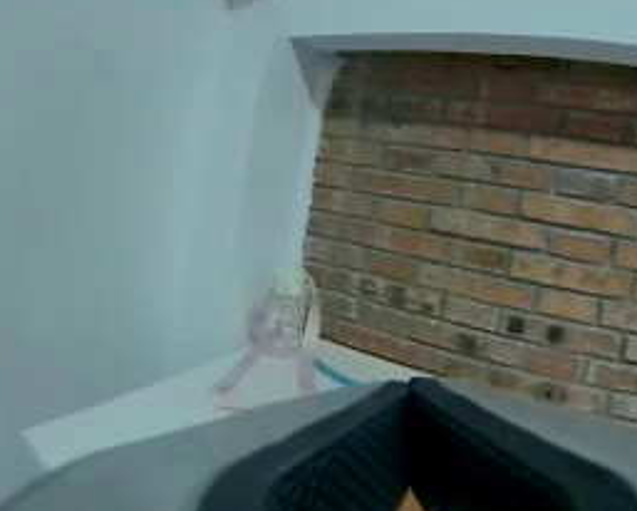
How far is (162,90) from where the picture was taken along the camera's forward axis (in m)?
0.69

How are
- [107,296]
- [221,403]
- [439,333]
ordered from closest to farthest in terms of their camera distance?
[221,403]
[107,296]
[439,333]

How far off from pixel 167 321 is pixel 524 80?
2.980ft

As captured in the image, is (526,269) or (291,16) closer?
(526,269)

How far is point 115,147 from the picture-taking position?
2.120ft

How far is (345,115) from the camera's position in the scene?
2.753ft

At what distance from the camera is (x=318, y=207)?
2.954 feet

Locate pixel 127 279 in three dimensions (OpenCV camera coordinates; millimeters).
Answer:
(-373, 51, 732)

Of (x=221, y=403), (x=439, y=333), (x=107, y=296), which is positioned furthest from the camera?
(x=439, y=333)

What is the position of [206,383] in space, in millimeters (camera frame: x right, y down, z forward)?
(-201, 226, 672)

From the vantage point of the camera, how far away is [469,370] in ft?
2.40

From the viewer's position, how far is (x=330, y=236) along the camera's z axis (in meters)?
0.89

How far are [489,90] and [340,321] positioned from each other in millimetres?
618

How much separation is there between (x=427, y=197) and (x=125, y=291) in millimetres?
635

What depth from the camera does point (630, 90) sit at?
0.50 m

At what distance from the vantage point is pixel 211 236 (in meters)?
0.80

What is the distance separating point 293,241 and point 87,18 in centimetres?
61.6

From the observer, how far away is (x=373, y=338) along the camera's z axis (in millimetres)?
851

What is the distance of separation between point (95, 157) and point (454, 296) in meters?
0.72

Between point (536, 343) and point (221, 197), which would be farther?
point (221, 197)

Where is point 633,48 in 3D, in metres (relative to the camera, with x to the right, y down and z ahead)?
(0.480, -0.321, 0.393)

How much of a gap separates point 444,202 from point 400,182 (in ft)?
0.36

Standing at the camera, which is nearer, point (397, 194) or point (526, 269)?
point (526, 269)
